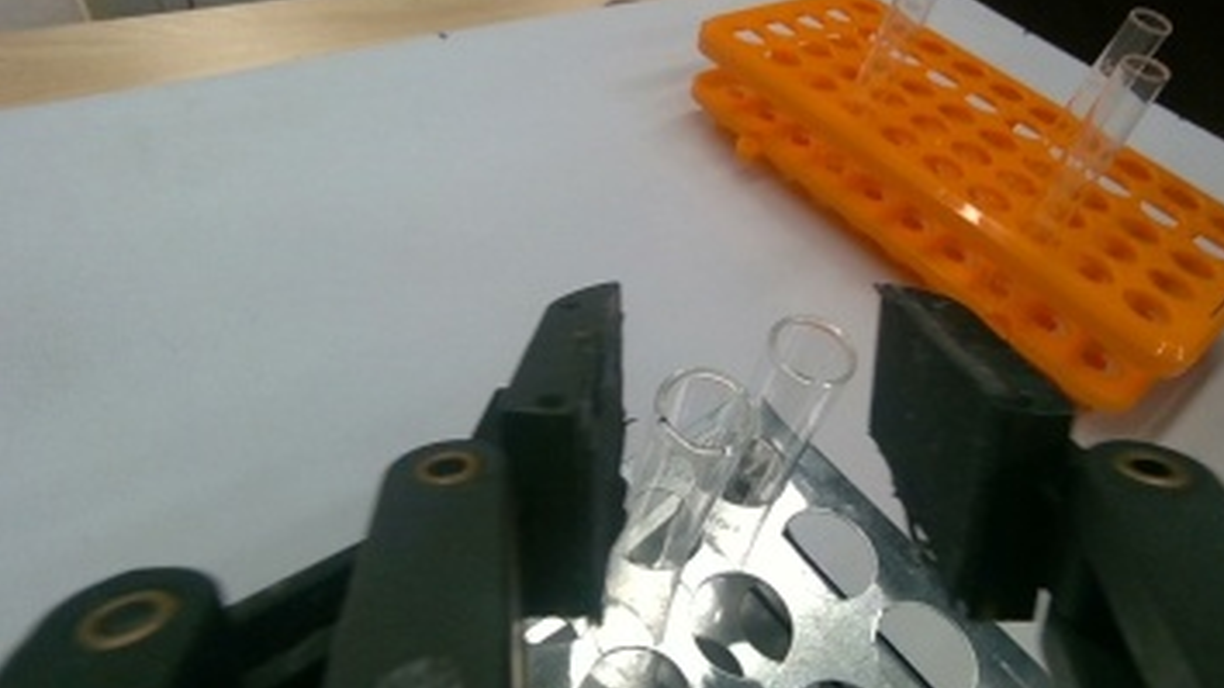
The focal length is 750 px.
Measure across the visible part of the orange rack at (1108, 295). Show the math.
True size ≈ 24.3 cm
Edges: (755, 8), (1208, 343)
Size in pixels = sqrt((1208 - 755)^2 + (343 - 8)^2) = 563 px
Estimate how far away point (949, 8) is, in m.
0.543
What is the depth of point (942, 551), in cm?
8.8
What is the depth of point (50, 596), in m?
0.180
